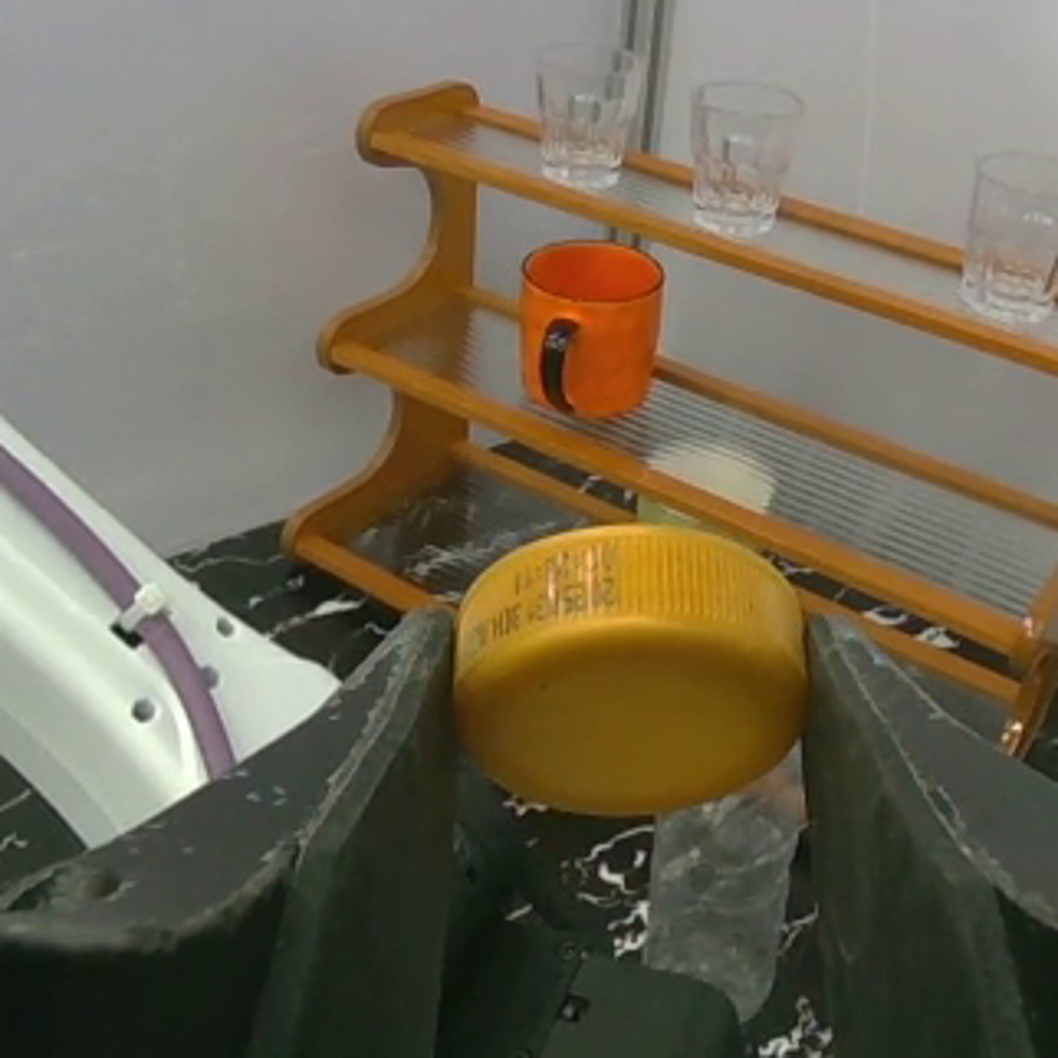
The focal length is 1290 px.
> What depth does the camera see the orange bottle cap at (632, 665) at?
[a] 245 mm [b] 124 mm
[b] 124 mm
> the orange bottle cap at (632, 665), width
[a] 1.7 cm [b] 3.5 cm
[b] 3.5 cm
